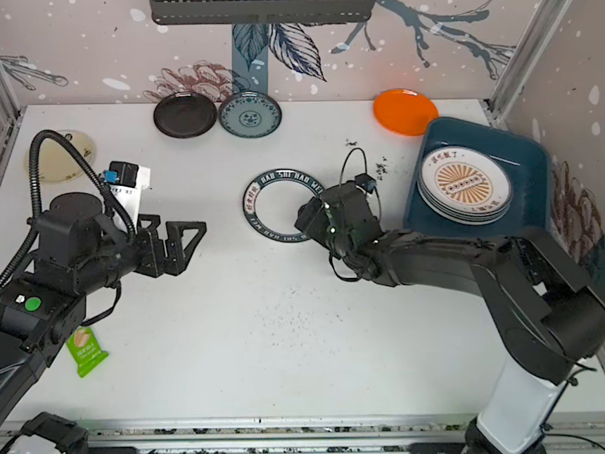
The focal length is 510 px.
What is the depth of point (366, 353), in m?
0.866
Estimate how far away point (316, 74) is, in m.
1.215
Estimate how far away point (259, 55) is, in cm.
117.1
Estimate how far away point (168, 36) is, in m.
1.127
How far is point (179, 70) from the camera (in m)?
1.192
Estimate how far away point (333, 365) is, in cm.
85.2
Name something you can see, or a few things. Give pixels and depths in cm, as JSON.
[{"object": "black round plate", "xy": [183, 115], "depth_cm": 130.2}, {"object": "small green patterned plate", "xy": [245, 112], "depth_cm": 121.1}, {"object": "orange plastic plate", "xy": [409, 112], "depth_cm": 120.5}]
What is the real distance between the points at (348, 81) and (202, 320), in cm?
66.1
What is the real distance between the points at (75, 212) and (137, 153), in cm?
58.9
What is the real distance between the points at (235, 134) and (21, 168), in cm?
47.3
